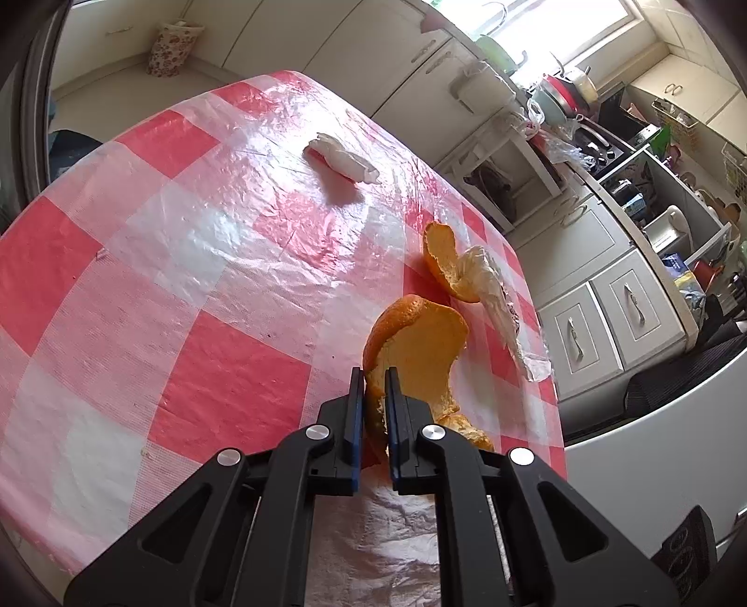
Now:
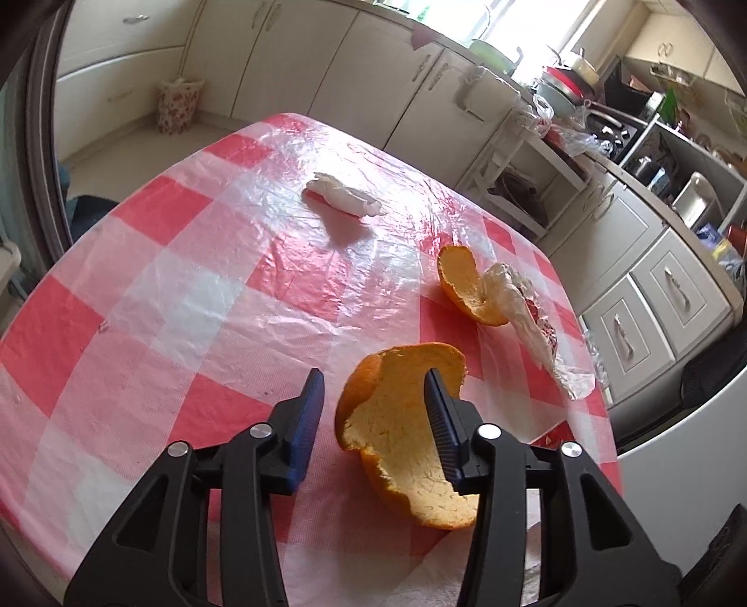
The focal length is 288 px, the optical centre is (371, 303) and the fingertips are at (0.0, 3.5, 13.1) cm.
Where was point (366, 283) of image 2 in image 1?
[359, 244]
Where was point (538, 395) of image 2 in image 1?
[498, 372]
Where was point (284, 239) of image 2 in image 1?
[286, 191]
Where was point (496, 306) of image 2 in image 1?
[472, 285]
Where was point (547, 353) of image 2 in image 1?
[513, 334]
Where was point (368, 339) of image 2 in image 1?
[359, 296]
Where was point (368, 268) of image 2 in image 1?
[360, 230]
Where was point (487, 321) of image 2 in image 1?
[462, 296]
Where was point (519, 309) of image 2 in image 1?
[493, 290]
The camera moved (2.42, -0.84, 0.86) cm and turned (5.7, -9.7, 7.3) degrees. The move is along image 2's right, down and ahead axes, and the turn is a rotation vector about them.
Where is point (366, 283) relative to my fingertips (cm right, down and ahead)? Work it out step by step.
In image 1: (359, 244)
Lens distortion: small
With the camera's turn undone = (359, 244) rotated by (-5.7, 9.7, -7.3) degrees = (402, 272)
Parallax in x = 402 - 366 = 36 px
Pixels from centre = 402 - 371 = 31 px
Depth = (focal length × move right - pixels from centre × move ahead) / parallax = (288 × 2.42 - 31 × 0.86) / 36 = (696.96 - 26.66) / 36 = 670.3 / 36 = 18.6 cm
Right of the camera = (x - centre x) × depth / focal length = (366 - 371) × 18.6 / 288 = -0.3 cm
Down from the camera = (y - centre y) × depth / focal length = (283 - 303) × 18.6 / 288 = -1.3 cm
From the fingertips = (right, down, depth) - fingertips = (-0.3, -1.3, 18.6) - (0.0, 3.5, 13.1) = (-0.3, -4.8, 5.5) cm
If I closed now, would that point be between the fingertips? no
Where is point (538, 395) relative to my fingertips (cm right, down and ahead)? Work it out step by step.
In image 1: (498, 372)
Lens distortion: too large to triangulate
Depth ≈ 20.0 cm
Right of the camera ≈ 13.7 cm
Down from the camera ≈ 7.6 cm
From the fingertips = (right, down, depth) - fingertips = (13.7, 7.6, 20.0) - (0.0, 3.5, 13.1) = (13.7, 4.1, 6.9) cm
If I closed now, would that point be between the fingertips? no
